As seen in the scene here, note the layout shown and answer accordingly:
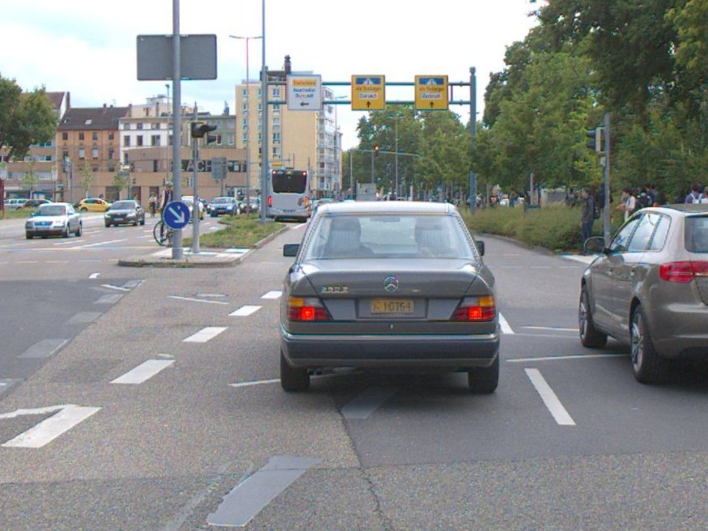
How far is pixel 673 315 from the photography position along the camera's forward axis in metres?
10.2

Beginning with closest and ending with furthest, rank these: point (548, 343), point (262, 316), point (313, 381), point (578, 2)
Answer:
point (313, 381) < point (548, 343) < point (262, 316) < point (578, 2)

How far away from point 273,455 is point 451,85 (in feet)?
197

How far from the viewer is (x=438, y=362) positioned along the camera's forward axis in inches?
349

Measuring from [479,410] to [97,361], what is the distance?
4.01 meters

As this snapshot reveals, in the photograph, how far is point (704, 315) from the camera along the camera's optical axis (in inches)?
390

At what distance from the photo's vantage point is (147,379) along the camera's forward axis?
10806mm

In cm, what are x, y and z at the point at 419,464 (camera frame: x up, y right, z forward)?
(-108, 37, 754)

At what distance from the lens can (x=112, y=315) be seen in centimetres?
1604

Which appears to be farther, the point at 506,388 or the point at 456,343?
the point at 506,388

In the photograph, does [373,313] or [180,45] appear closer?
[373,313]

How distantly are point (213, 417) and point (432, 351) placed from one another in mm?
1561

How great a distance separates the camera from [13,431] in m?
8.38

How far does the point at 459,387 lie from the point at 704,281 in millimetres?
2059

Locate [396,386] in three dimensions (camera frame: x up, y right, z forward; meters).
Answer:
(-0.92, 0.34, 10.50)

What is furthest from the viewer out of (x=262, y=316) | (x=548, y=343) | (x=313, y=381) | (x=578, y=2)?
(x=578, y=2)

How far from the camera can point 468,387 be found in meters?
10.5

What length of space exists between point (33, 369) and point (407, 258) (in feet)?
11.1

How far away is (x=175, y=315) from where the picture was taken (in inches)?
633

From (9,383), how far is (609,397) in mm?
4691

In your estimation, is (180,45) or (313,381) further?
(180,45)

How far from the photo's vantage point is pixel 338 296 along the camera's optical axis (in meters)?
8.94

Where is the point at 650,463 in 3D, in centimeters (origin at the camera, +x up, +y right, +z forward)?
(-107, 169, 756)
